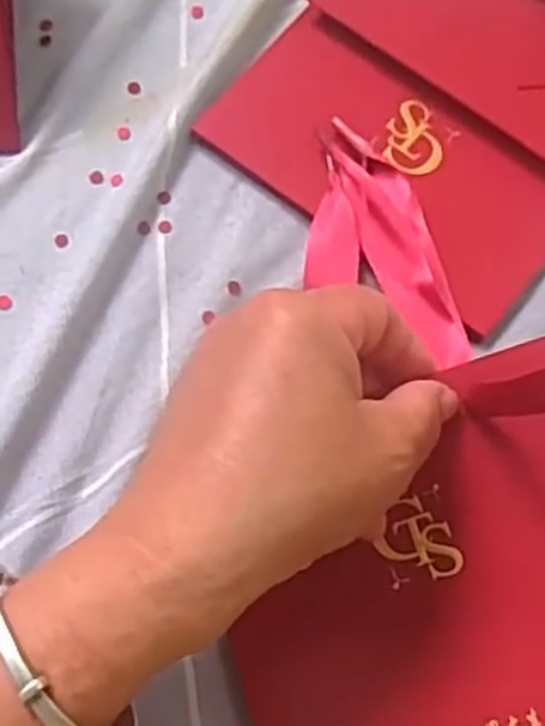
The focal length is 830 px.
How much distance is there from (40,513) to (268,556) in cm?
11.0

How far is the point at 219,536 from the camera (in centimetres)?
20.1

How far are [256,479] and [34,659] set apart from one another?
7.0 centimetres

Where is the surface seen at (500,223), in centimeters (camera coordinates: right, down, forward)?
(8.7, -5.2, 32.9)

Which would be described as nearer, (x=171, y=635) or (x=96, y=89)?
(x=171, y=635)

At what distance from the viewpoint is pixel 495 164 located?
336mm

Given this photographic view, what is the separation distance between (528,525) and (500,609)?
0.030 meters

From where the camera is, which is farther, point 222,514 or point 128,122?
point 128,122

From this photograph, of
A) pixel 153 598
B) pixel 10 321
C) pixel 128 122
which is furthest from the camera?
pixel 128 122

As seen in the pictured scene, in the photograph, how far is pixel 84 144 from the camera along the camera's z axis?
0.338m

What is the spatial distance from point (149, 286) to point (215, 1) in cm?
13.4

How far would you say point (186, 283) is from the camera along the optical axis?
316 mm

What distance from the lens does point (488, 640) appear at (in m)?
0.265

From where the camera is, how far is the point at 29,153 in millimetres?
333

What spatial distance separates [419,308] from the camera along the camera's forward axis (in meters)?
0.306

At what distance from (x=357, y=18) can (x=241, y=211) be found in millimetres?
95

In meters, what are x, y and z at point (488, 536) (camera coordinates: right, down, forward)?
(0.072, 0.059, 0.274)

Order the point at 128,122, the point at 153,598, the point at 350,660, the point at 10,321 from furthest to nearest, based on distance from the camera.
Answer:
1. the point at 128,122
2. the point at 10,321
3. the point at 350,660
4. the point at 153,598

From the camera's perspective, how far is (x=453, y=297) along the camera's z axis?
0.311 m

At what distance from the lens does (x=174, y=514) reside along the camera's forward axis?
0.206 m

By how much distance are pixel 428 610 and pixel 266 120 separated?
194 millimetres

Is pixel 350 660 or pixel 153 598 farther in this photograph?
pixel 350 660

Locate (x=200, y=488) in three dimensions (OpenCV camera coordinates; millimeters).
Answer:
(-18, 32, 208)
